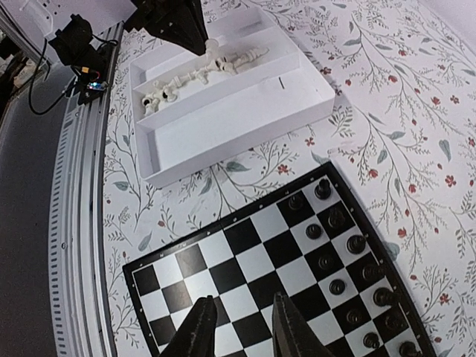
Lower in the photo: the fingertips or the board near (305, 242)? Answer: the fingertips
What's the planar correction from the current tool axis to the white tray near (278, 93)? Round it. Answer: right 6 centimetres, then up 5 centimetres
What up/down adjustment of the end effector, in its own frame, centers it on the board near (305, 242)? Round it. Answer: down 8 centimetres
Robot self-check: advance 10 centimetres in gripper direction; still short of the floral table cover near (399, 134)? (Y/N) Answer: Y
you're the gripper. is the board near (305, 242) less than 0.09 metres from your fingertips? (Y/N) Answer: N
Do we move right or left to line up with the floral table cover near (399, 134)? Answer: right
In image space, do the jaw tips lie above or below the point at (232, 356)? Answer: above
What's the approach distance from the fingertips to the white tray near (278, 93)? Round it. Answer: around 30 centimetres
